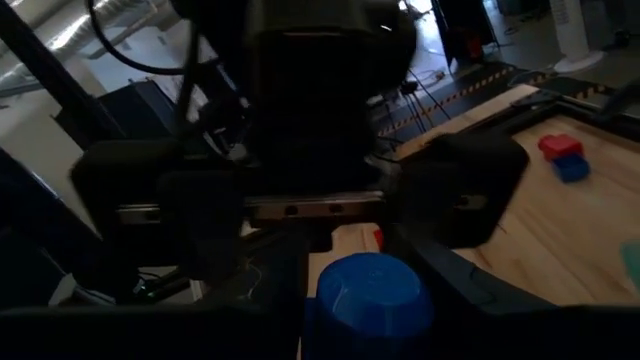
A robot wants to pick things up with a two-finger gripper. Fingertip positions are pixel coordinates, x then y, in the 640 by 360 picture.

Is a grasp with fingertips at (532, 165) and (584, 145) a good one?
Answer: Yes

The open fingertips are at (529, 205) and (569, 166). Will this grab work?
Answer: No

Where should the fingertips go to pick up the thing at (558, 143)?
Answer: [[540, 167], [591, 151]]

